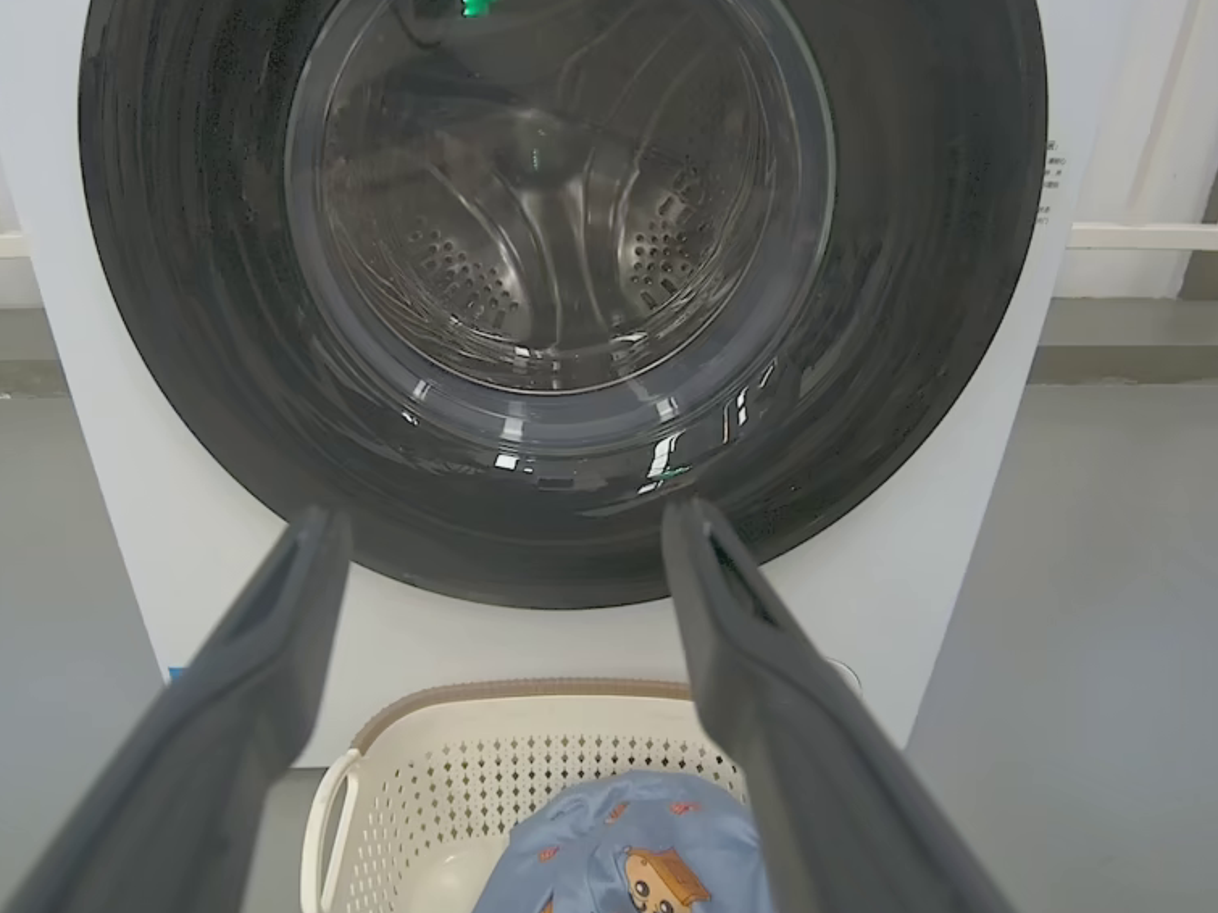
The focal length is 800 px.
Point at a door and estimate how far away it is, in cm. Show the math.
Pixel: (951, 149)
Endpoints: (91, 216), (1034, 216)
Span in the image = 1034 − 91 = 943 px
Real span ≈ 47.8 cm
Depth = focal length × real span / span in the image = 800 × 47.8 / 943 = 40.6 cm
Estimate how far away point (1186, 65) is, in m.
1.214
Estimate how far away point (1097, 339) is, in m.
1.362
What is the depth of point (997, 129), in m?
0.376
